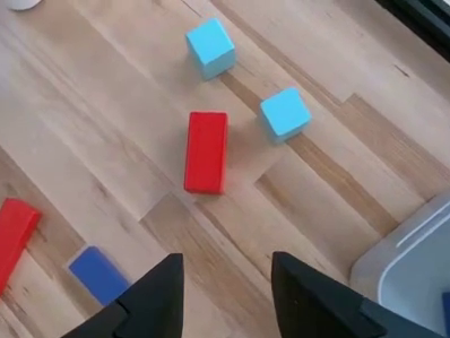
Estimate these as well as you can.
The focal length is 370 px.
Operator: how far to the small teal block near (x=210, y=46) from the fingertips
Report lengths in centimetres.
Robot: About 22.9 cm
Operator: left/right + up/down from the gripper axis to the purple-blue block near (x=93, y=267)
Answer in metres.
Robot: Left by 0.096 m, then down by 0.097 m
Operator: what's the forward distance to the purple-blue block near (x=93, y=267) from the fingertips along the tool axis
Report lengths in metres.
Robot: About 0.165 m
